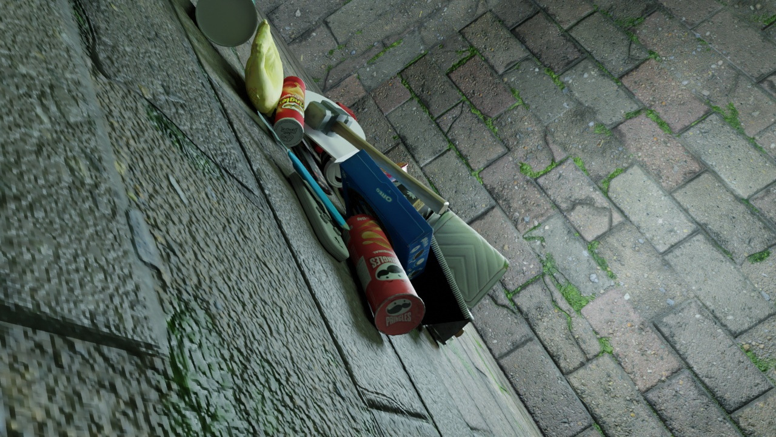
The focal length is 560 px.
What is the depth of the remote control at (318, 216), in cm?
83.2
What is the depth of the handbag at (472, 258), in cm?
123.6
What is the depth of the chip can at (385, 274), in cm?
85.6
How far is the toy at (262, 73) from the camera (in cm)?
95.5
